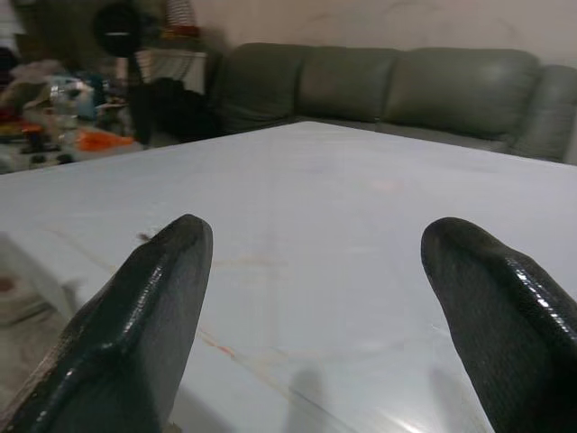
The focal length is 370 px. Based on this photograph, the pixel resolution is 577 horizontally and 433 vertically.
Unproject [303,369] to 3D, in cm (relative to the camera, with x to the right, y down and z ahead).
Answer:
(0.8, 8.5, 19.7)

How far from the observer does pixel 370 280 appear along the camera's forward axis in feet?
0.927

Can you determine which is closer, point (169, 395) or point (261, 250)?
point (169, 395)

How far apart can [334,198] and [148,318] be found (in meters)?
0.400

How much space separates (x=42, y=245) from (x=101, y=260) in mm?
60

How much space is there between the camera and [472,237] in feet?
0.279

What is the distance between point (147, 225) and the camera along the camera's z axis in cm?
35.4

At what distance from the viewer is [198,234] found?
0.091 metres

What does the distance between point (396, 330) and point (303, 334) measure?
5.9 cm

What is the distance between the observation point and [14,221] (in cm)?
34.6

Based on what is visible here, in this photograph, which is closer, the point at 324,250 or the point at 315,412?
the point at 315,412

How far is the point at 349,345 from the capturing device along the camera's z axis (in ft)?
0.709

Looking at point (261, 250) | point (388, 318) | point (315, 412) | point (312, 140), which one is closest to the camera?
point (315, 412)

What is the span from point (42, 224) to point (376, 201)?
357 millimetres

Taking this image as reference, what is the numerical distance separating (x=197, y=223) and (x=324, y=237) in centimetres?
26.3

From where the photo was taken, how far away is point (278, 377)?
0.192 m

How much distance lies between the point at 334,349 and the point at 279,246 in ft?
0.428

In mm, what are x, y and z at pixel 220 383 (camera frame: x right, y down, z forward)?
(-35, 88, 186)

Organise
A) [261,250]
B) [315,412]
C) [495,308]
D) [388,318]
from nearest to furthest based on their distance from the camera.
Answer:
[495,308] → [315,412] → [388,318] → [261,250]

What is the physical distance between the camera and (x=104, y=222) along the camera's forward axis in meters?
0.354

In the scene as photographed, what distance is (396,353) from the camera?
211mm

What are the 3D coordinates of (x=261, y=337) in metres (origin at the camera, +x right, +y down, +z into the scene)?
(-0.016, 0.076, 0.219)

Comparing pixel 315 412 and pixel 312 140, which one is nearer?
pixel 315 412
